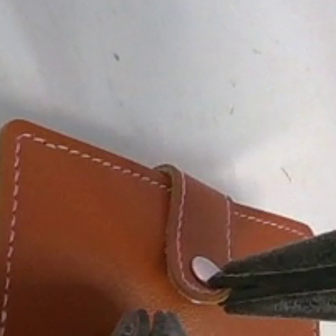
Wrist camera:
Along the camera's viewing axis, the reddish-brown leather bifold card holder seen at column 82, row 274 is 14.2cm out.
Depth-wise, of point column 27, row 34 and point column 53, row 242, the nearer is point column 53, row 242.
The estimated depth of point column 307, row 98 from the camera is 25.5cm.
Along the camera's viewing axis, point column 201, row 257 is 16.1cm out.
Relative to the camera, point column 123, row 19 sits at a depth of 19.0cm.
